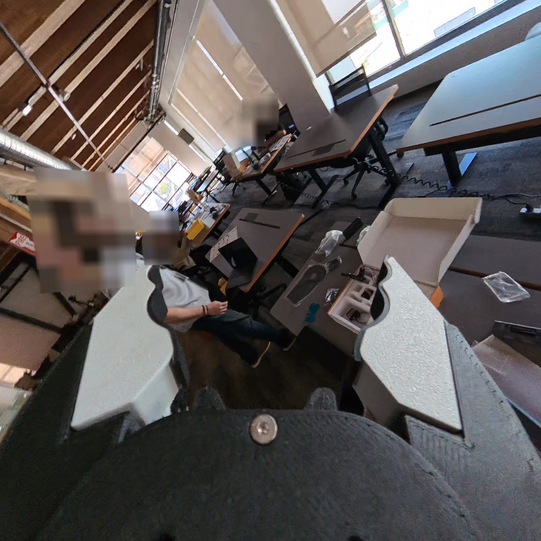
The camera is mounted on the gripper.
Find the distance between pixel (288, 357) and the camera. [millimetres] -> 2111 mm
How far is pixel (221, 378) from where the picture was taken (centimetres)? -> 249.4 cm
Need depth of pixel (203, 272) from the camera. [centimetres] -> 412.3 cm
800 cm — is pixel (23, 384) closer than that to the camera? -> yes
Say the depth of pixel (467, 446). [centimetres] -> 5.0 cm
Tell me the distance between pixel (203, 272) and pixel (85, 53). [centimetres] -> 349.9 cm
